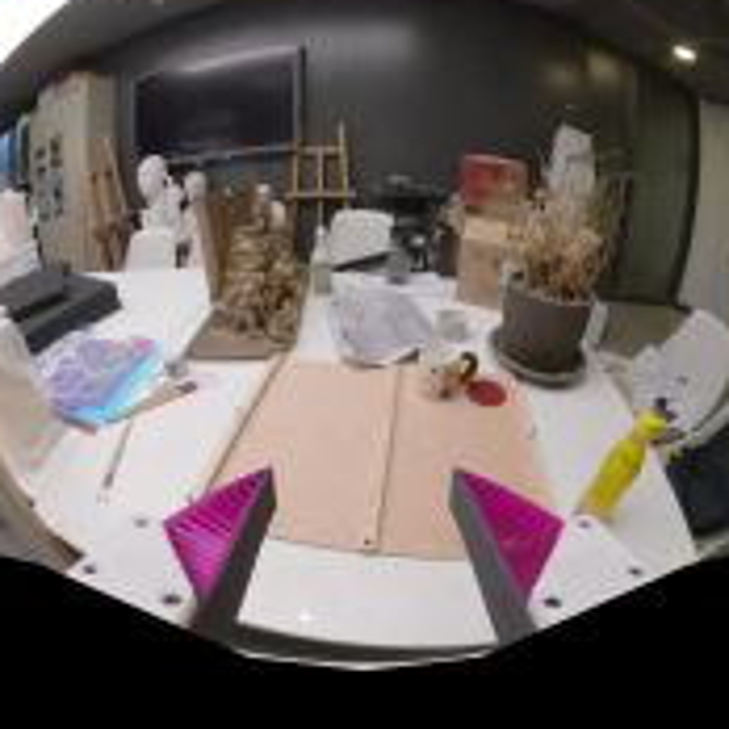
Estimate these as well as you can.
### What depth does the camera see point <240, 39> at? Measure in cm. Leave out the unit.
181.7

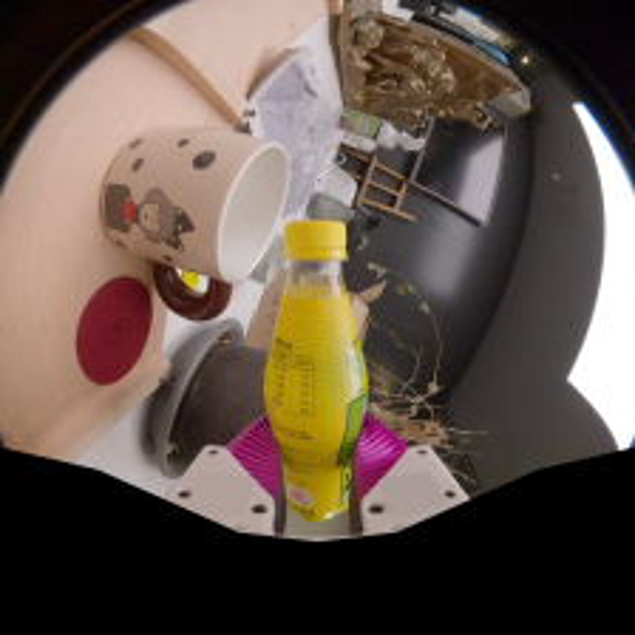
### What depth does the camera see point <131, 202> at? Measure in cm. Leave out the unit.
8.7

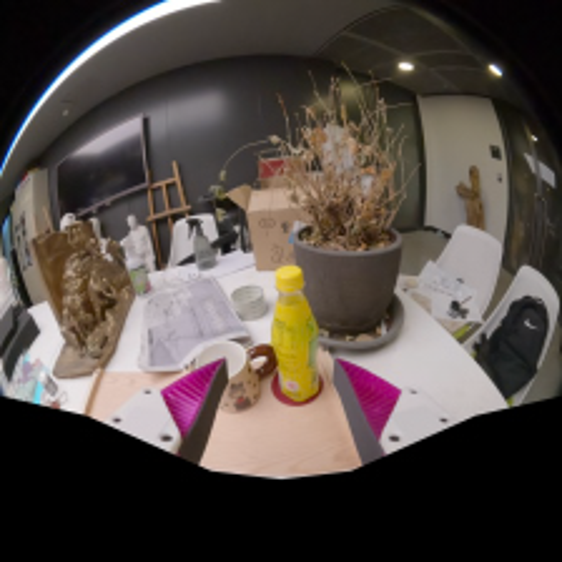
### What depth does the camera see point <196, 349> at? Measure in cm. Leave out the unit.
42.7

